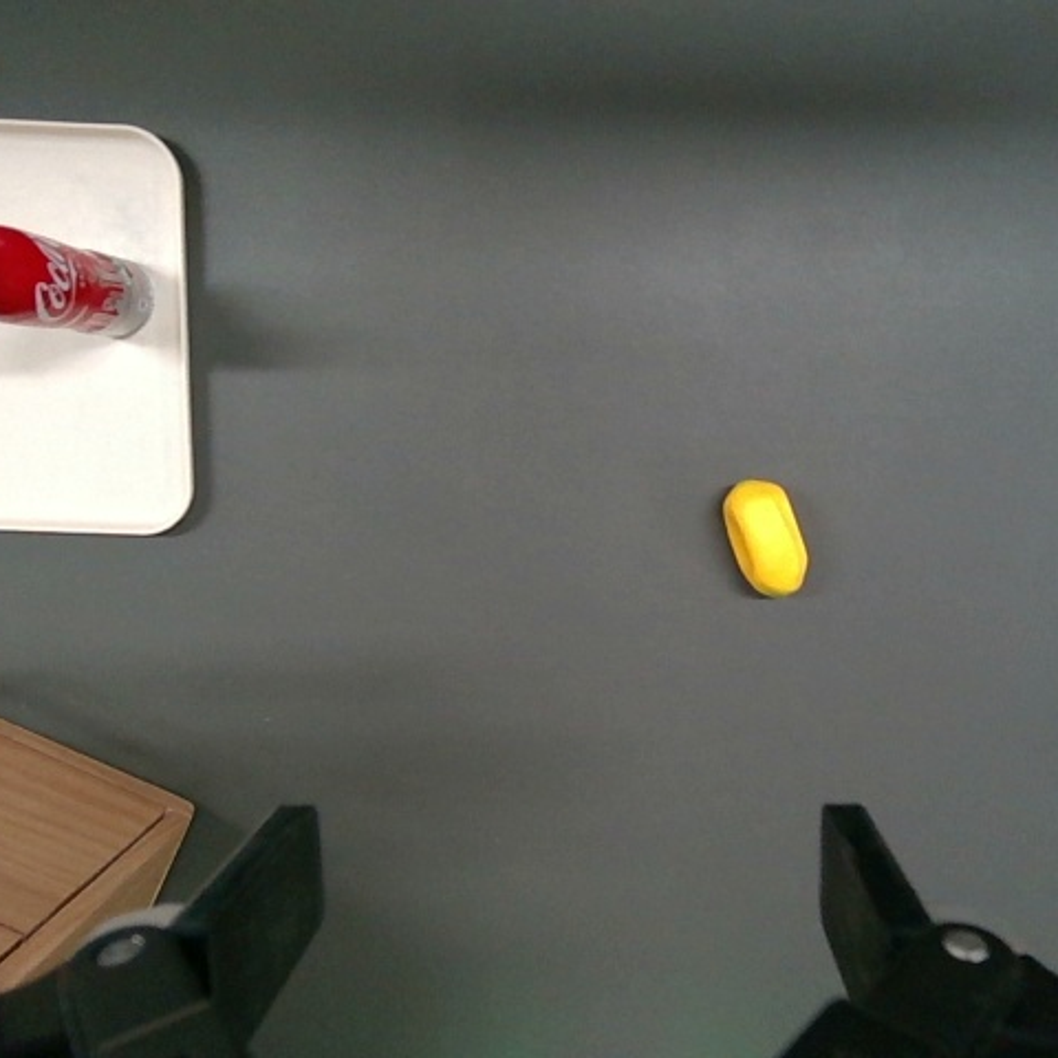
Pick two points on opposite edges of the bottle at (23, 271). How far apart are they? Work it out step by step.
Real span ≈ 4.8 cm
Edge pixels: (14, 321), (31, 235)
Apparent span = √((31 - 14)² + (321 - 235)²) = 88 px
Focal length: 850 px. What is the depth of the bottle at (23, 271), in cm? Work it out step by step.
Depth = focal length × real span / apparent span = 850 × 4.8 / 88 = 46.4 cm
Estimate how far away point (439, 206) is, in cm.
56.3
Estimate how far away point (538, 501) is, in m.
0.595
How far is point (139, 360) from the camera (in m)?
0.571
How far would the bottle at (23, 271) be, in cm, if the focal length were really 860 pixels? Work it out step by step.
Depth = focal length × real span / apparent span = 860 × 4.8 / 88 = 46.9 cm
